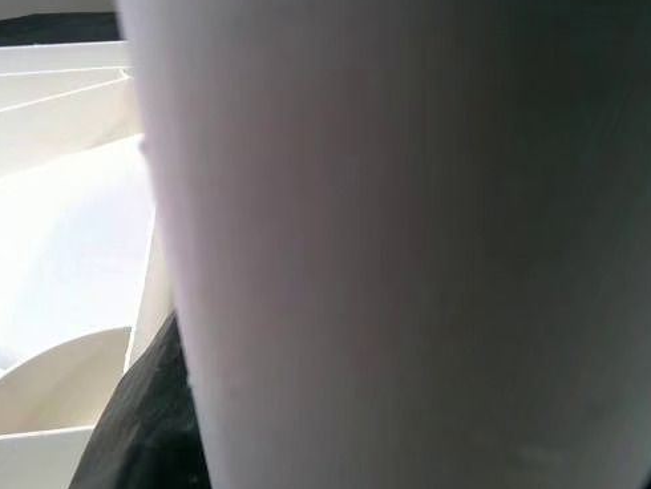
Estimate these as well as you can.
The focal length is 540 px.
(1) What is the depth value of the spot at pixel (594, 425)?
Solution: 2.3 inches.
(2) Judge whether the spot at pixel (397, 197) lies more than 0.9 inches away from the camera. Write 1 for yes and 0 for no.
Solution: 1
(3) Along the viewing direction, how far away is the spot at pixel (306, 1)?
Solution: 1.9 inches.
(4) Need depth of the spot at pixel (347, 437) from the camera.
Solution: 2.4 inches.
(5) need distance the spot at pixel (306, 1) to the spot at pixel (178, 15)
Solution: 0.8 inches.
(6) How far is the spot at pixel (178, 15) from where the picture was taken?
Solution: 2.4 inches.
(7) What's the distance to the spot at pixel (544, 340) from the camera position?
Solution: 2.1 inches.
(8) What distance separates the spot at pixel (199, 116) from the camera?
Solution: 2.4 inches.
